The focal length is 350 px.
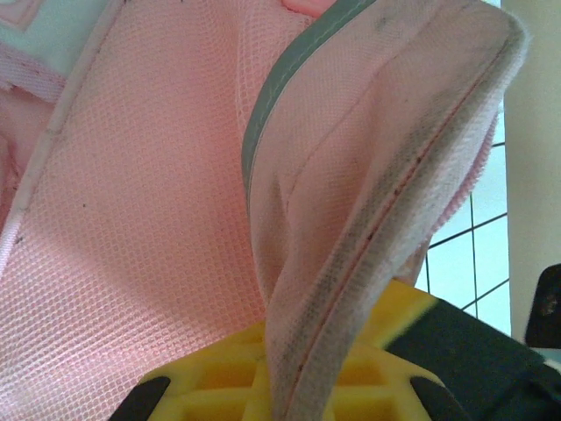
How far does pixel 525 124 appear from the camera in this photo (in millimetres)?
490

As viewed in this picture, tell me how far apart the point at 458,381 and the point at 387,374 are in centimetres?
5.9

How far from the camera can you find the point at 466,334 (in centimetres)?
11.1

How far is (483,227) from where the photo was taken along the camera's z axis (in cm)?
46.3

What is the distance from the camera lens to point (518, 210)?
518mm

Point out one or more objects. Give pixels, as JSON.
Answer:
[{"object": "grey reflective strip", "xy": [263, 114]}]

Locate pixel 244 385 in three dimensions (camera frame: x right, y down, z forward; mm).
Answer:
(-7, 34, 67)

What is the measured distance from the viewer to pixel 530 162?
1.632ft

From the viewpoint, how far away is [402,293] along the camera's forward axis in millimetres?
116

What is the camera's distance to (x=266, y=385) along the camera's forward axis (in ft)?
0.20

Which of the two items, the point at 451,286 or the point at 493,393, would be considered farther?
the point at 451,286

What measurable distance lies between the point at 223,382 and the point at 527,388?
0.320ft

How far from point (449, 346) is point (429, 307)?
13 millimetres

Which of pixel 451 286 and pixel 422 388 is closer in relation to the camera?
pixel 422 388

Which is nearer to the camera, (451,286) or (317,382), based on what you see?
(317,382)

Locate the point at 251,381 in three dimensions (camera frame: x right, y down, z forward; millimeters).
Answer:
(-5, 33, 68)

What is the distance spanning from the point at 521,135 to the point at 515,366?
502 millimetres

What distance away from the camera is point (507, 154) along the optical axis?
49.2 centimetres
